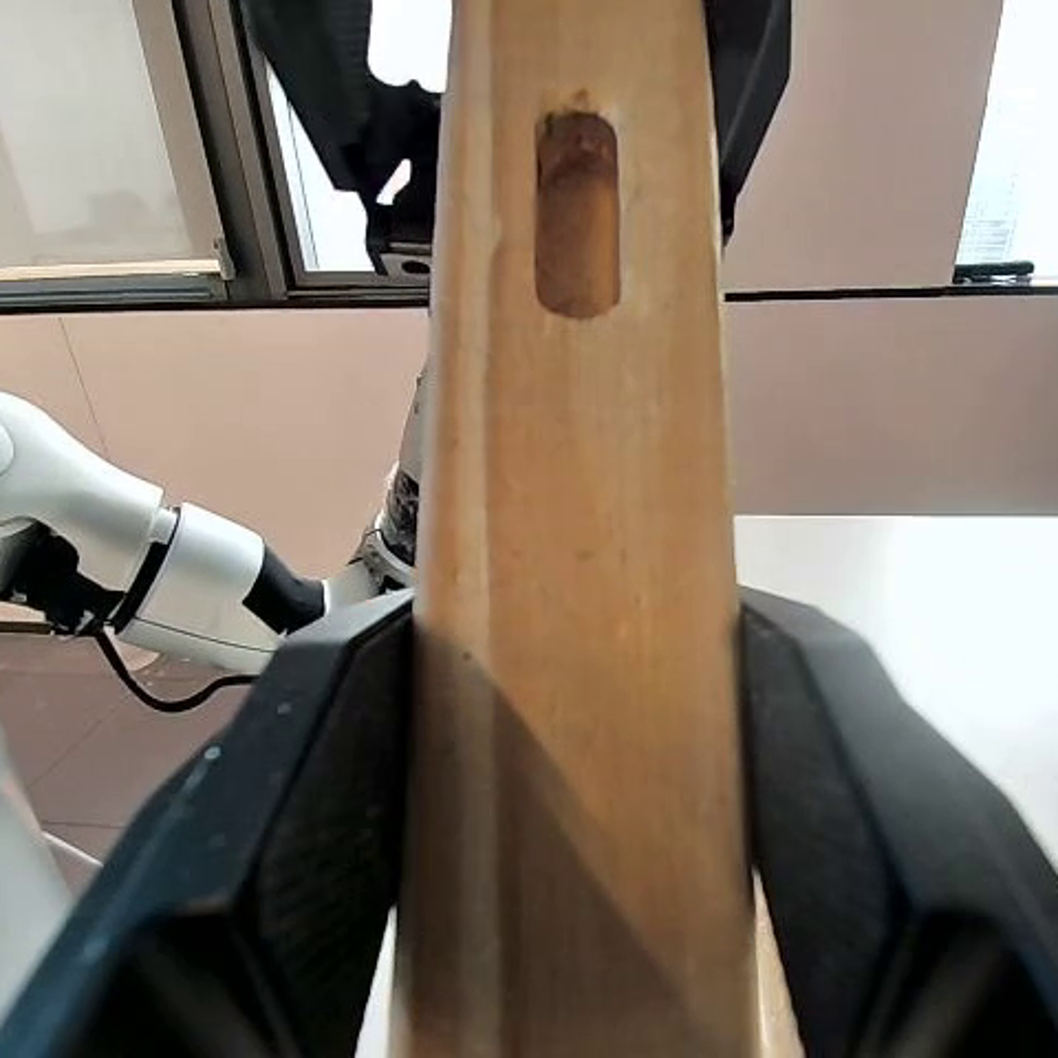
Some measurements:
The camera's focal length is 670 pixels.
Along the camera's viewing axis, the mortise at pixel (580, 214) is 9.8 cm out.
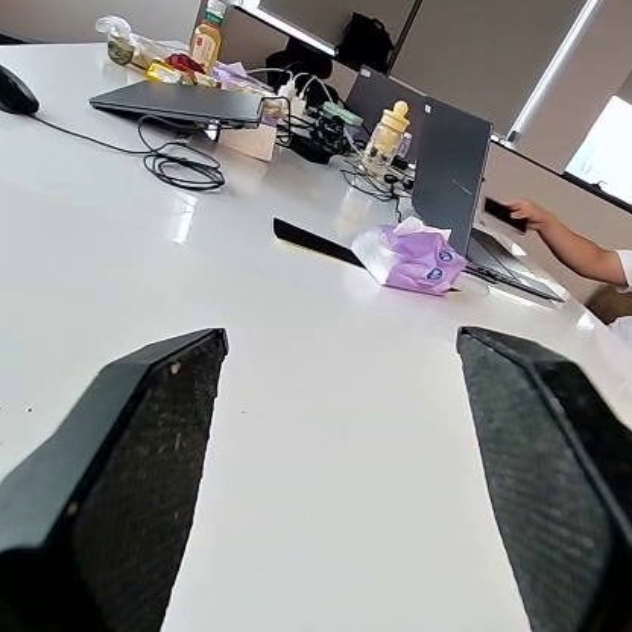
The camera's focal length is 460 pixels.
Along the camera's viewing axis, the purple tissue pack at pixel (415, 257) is 58.0 cm out.
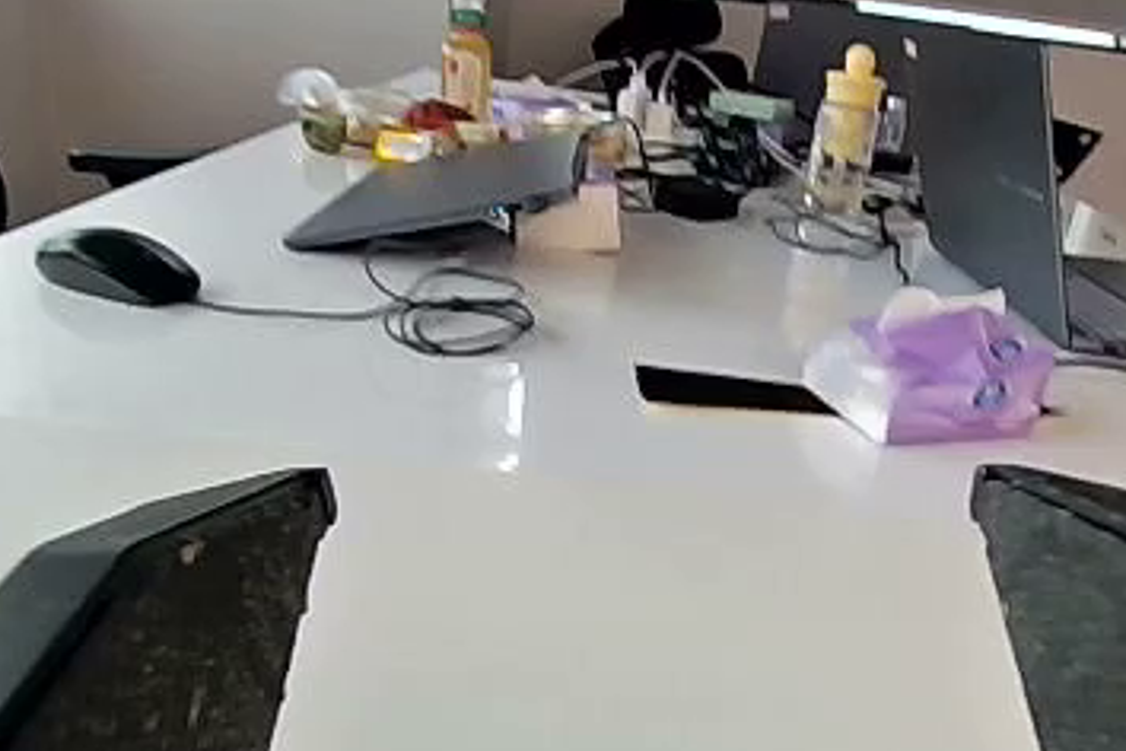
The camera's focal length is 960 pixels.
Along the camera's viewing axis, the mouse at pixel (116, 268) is 62.6 cm out.
